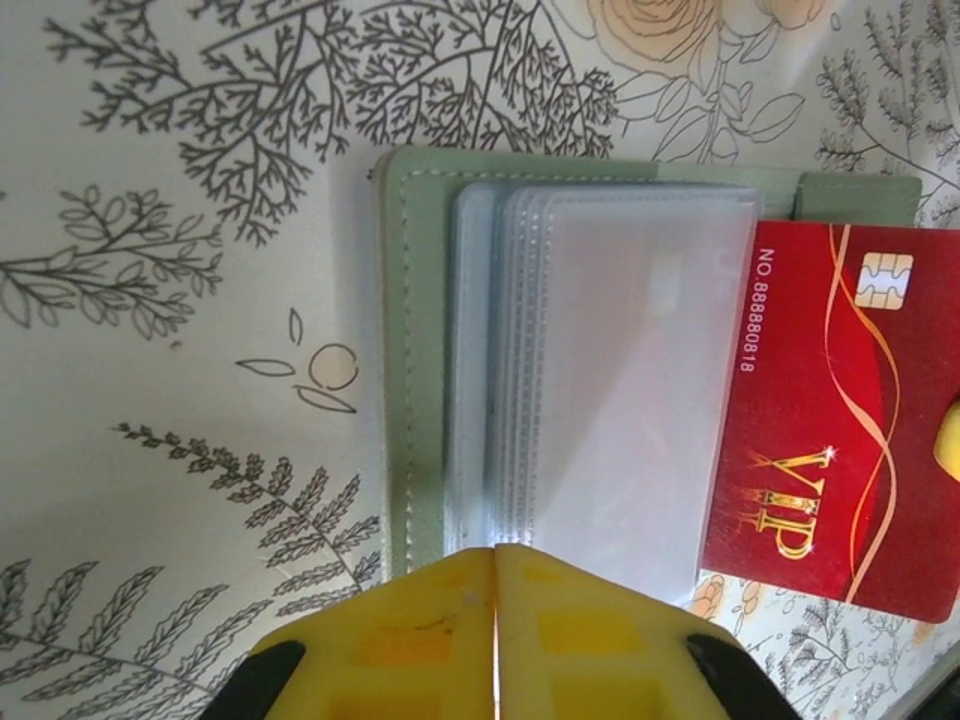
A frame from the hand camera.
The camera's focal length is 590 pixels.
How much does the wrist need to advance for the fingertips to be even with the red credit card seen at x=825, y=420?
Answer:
3.4cm.
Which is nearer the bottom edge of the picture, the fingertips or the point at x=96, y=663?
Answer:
The point at x=96, y=663.
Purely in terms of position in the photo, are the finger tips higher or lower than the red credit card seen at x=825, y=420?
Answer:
Lower.
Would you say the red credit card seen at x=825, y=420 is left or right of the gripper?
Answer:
Right.
